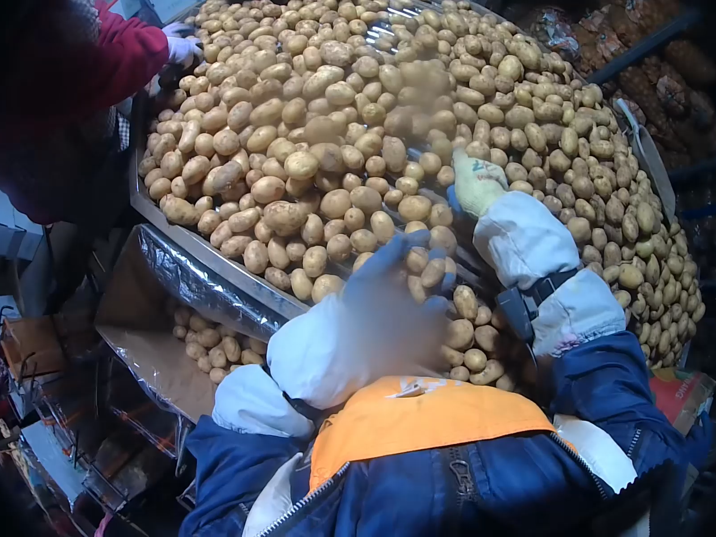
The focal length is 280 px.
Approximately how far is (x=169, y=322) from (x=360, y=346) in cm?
59.9

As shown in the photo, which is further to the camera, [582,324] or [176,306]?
[176,306]

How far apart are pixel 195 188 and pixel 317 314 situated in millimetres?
337

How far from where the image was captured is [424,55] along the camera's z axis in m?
0.49

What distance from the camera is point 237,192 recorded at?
0.42 m

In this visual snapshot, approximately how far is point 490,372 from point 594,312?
0.25 m

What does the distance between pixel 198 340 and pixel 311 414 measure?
470 mm

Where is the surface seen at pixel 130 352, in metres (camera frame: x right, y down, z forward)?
(-0.457, 0.171, 0.390)

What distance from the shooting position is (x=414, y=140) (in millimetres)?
466

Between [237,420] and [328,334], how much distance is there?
14.7 centimetres

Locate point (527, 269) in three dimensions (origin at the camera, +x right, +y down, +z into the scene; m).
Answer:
(0.200, 0.001, 0.280)

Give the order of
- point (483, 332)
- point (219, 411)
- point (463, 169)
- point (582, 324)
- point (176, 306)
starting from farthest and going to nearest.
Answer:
point (176, 306)
point (483, 332)
point (463, 169)
point (219, 411)
point (582, 324)

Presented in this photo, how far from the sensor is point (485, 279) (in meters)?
0.47

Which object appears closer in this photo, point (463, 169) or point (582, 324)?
point (582, 324)

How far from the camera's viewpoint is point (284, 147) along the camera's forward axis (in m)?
0.40

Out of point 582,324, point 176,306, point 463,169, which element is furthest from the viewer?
point 176,306

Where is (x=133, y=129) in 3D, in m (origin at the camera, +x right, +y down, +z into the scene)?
(-0.511, -0.309, 0.402)

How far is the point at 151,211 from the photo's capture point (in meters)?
0.39

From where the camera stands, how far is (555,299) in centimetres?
24.6

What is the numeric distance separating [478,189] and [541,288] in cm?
16.9

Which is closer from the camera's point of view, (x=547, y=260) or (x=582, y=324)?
(x=582, y=324)

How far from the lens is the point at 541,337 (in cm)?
27.3

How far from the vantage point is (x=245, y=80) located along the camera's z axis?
0.40 m
